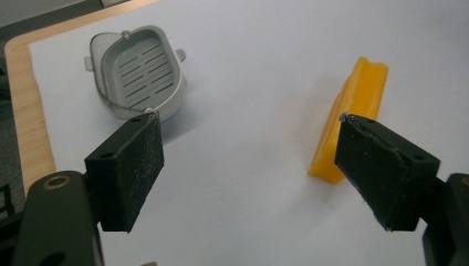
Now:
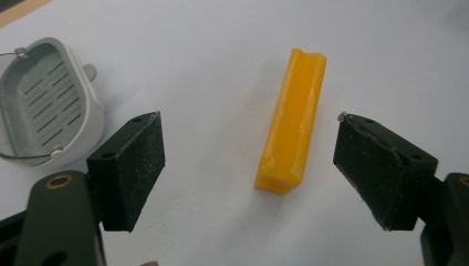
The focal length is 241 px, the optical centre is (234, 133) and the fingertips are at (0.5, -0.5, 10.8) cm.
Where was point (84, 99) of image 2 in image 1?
[178, 72]
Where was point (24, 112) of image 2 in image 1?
[117, 81]
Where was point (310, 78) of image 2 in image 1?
[375, 80]
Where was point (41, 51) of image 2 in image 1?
[140, 36]
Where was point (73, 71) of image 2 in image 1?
[170, 51]
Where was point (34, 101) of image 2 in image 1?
[127, 73]
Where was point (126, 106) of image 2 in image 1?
[199, 92]
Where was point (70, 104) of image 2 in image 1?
[159, 78]
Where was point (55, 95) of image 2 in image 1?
[147, 70]
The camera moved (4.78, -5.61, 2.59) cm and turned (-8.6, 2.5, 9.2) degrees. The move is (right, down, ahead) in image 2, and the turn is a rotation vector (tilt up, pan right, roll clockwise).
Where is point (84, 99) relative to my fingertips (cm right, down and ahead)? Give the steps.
Same point in image 1: (178, 72)
Lens distortion: small
With the camera's turn undone = (178, 72) rotated by (8.6, -2.5, -9.2) degrees = (151, 42)
Disparity in x = 151 - 84 = 67 px
Pixels from centre = 151 - 234 = -83 px
Depth = (focal length × move right - pixels from centre × move ahead) / disparity = (241 × 4.78 - (-83) × 2.59) / 67 = (1151.98 - (-214.97)) / 67 = 1366.95 / 67 = 20.4 cm
Right of the camera ≈ -12.9 cm
Down from the camera ≈ -2.9 cm
Offset = (right, down, depth) - fingertips = (-12.9, -2.9, 20.4) - (0.5, -0.5, 10.8) = (-13.4, -2.4, 9.6) cm
Between the fingers? no
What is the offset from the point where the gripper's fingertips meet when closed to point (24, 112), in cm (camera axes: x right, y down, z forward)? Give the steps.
Same point in image 1: (117, 81)
Lens distortion: small
With the camera's turn undone = (117, 81) rotated by (8.6, -2.5, -9.2) degrees = (88, 62)
Disparity in x = 88 - 24 = 64 px
Pixels from centre = 88 - 234 = -146 px
Depth = (focal length × move right - pixels from centre × move ahead) / disparity = (241 × 4.78 - (-146) × 2.59) / 64 = (1151.98 - (-378.14)) / 64 = 1530.12 / 64 = 23.9 cm
Right of the camera ≈ -21.1 cm
Down from the camera ≈ -2.1 cm
Offset = (right, down, depth) - fingertips = (-21.1, -2.1, 23.9) - (0.5, -0.5, 10.8) = (-21.6, -1.6, 13.1) cm
Between the fingers? no
